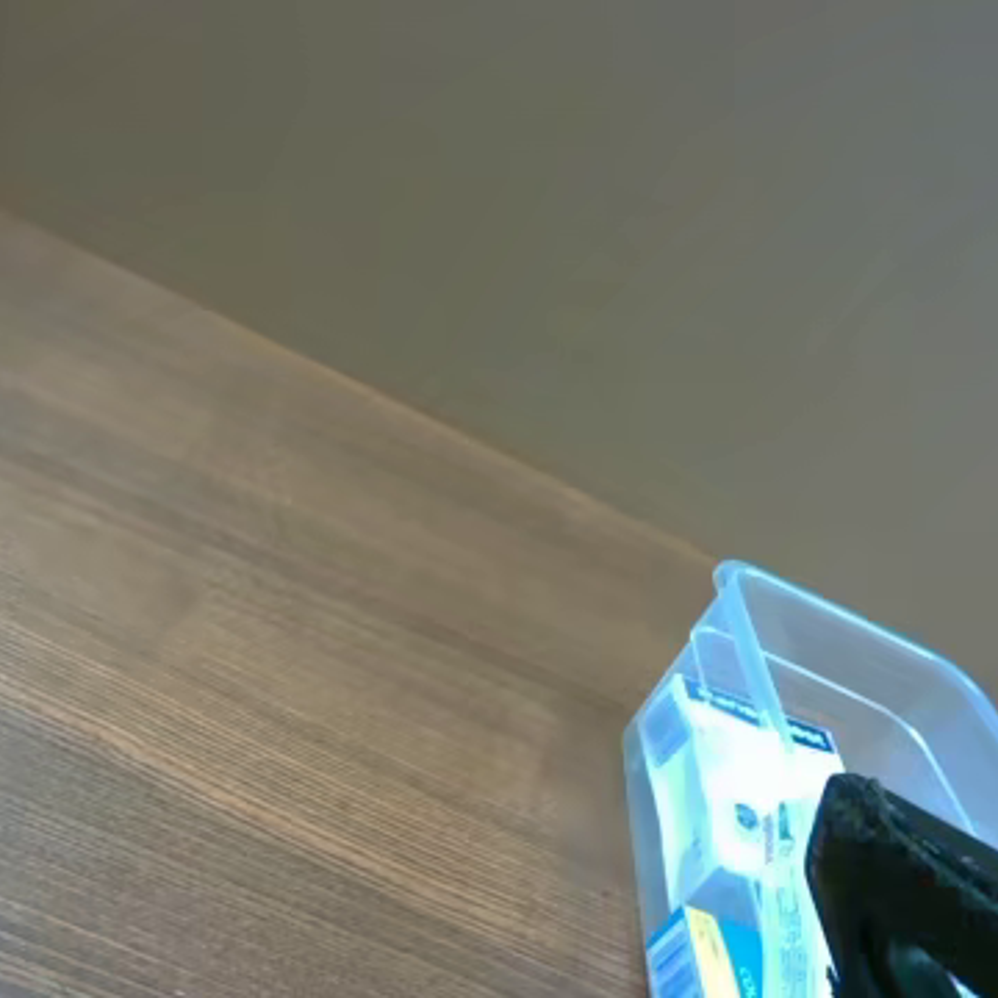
Q: Distance of the container located at <727, 724> from the gripper fingertips, in centimeters? No need to be exact.
A: 28
